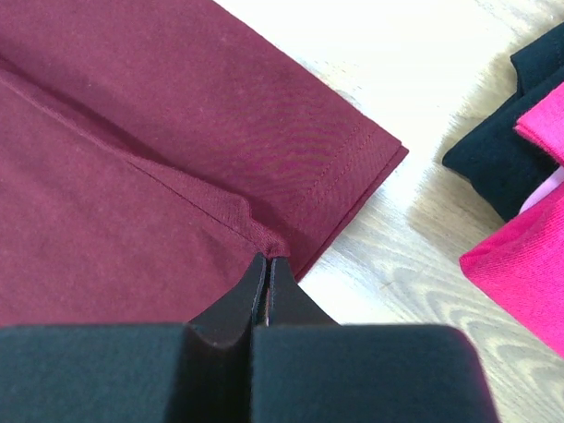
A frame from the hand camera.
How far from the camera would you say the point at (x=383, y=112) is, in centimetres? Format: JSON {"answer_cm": 17.8}
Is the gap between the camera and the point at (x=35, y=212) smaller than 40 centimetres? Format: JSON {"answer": true}
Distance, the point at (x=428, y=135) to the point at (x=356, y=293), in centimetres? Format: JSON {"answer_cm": 9.1}
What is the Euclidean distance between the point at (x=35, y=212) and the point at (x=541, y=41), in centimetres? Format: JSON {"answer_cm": 26.6}
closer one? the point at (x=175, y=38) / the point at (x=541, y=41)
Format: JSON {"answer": "point at (x=541, y=41)"}
